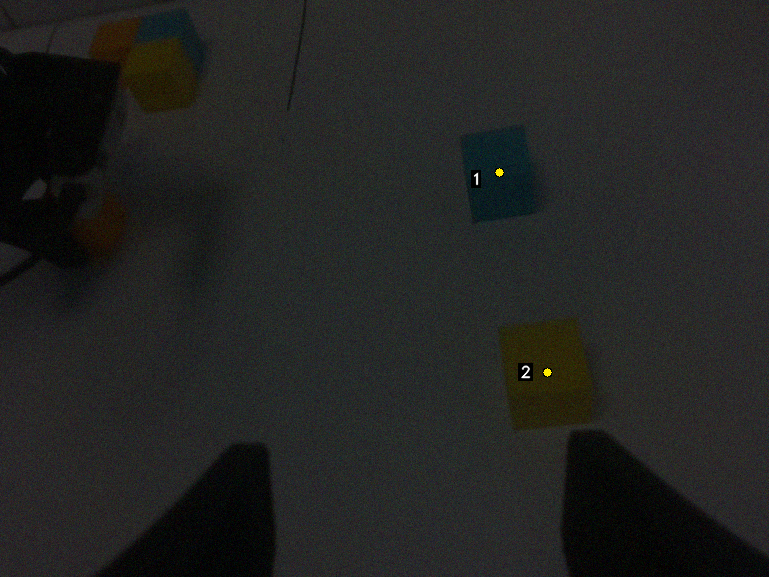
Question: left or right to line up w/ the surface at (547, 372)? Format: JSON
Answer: {"answer": "right"}

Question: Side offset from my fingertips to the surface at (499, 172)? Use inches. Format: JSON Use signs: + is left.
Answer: {"left_in": -2.6}

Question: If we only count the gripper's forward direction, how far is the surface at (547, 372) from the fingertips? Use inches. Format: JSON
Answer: {"answer_in": 8.4}

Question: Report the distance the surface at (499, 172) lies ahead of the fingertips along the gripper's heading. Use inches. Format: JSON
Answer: {"answer_in": 12.8}

